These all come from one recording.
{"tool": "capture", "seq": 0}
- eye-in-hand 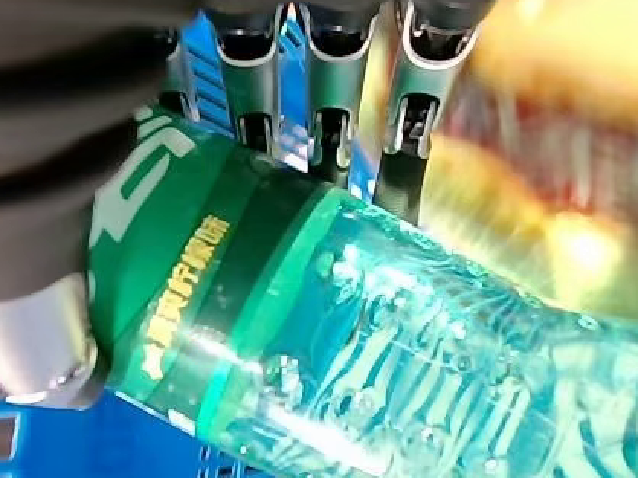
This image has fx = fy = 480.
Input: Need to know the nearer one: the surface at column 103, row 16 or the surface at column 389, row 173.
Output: the surface at column 103, row 16
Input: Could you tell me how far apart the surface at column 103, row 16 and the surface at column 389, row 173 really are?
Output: about 9.9 cm
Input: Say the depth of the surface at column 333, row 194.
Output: about 10.6 cm
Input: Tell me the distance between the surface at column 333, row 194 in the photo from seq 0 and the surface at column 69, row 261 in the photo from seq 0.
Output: about 5.7 cm
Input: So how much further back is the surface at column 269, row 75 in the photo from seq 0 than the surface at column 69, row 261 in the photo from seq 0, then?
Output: about 5.0 cm
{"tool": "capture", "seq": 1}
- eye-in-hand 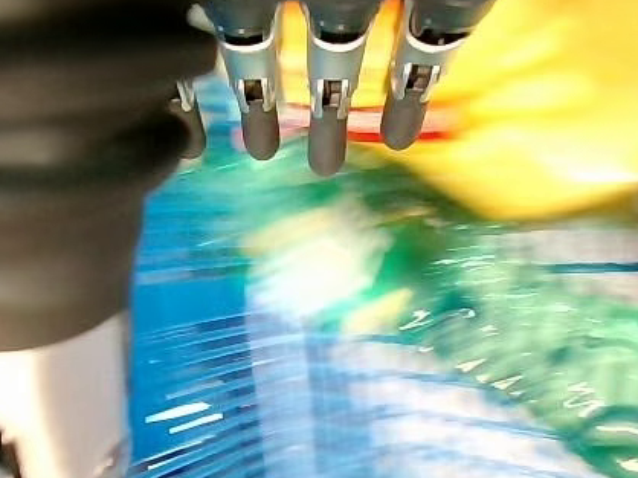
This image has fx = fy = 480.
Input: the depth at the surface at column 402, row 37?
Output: about 11.8 cm
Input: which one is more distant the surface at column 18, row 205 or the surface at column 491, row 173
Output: the surface at column 491, row 173
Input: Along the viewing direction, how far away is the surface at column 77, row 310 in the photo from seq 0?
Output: about 7.5 cm
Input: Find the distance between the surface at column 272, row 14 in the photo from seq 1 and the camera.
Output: about 10.7 cm
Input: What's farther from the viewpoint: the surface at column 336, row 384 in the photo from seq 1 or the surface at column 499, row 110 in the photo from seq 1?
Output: the surface at column 336, row 384 in the photo from seq 1
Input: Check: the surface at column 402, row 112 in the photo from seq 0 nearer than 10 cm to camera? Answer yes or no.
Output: no
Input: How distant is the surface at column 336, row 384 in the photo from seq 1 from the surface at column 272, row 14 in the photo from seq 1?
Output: about 28.6 cm
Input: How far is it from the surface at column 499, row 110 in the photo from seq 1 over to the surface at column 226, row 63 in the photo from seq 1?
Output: about 10.6 cm
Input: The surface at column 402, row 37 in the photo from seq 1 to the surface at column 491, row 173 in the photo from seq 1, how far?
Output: about 9.7 cm
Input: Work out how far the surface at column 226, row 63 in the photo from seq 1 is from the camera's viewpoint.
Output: about 13.0 cm
